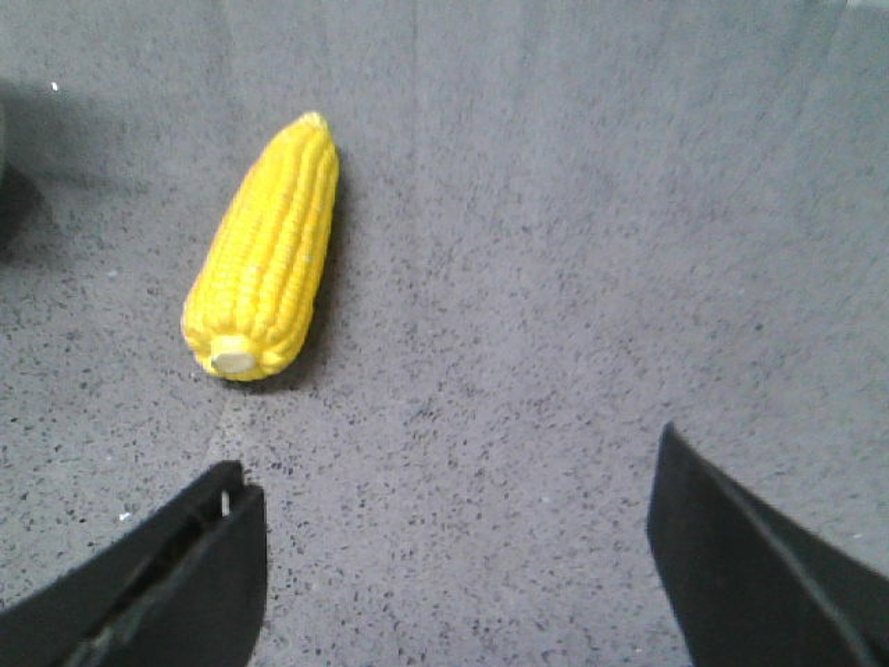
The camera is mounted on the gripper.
1. How wide must the gripper open to fit around the corn? Answer in millimetres. A rough figure will do.
Maybe 47 mm.
